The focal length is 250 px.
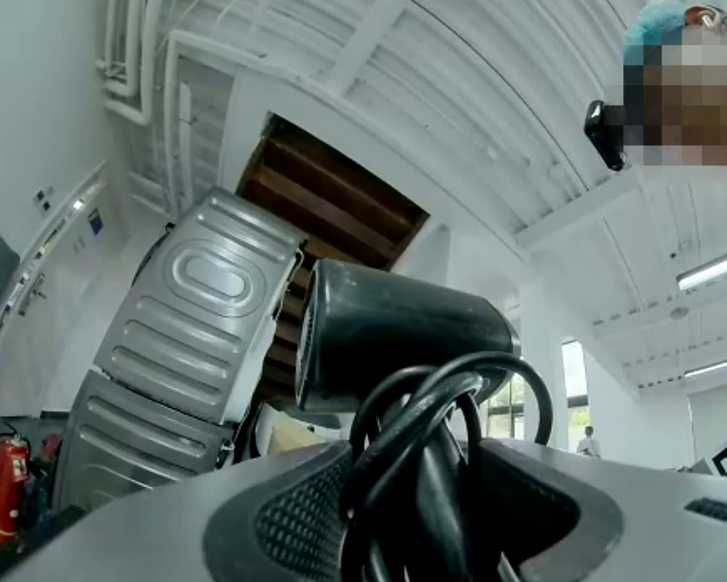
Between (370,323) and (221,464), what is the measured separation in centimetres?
95.5

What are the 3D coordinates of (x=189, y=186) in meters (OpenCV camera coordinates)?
(-1.479, -0.898, 1.946)

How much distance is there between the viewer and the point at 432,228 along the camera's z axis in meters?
1.906

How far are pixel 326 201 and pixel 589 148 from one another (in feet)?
5.987

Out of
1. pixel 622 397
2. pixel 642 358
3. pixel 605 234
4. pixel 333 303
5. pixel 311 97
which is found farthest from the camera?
pixel 622 397

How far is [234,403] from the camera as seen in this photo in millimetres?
811

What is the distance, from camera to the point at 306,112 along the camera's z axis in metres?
1.320

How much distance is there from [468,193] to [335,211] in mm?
958

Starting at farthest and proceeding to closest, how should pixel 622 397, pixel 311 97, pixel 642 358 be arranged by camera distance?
pixel 622 397, pixel 642 358, pixel 311 97

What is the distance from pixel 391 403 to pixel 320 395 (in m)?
0.033

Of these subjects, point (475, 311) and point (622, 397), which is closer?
point (475, 311)

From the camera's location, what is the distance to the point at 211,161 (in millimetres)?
1839

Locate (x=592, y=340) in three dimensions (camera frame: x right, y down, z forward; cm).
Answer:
(277.0, 54.2, 228.1)

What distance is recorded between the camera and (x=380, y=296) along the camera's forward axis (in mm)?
112

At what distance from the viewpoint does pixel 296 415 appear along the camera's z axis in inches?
55.52

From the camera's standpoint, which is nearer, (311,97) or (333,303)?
(333,303)

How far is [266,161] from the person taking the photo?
168.1cm

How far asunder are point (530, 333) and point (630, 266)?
1.348 metres

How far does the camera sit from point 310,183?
1754 mm

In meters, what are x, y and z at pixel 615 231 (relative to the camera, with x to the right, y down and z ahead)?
(2.014, -0.564, 1.450)

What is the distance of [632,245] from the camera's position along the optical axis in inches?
56.78

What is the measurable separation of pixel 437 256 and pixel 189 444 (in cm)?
168.0

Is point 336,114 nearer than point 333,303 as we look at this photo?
No
